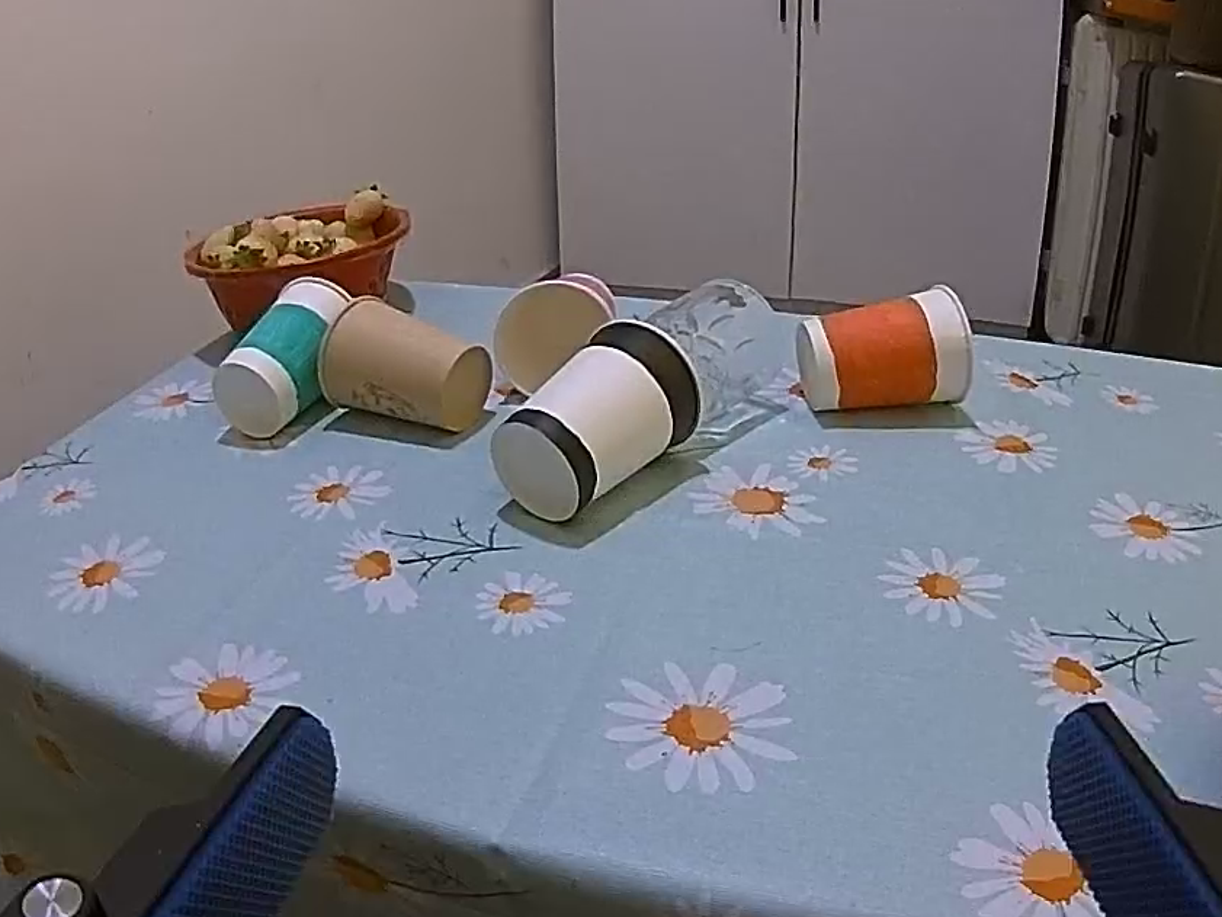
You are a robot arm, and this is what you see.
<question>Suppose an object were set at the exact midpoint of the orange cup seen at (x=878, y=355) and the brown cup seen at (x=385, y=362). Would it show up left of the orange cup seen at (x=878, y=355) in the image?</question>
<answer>yes</answer>
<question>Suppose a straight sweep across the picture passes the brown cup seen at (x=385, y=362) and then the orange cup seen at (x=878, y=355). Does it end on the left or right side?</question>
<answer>right</answer>
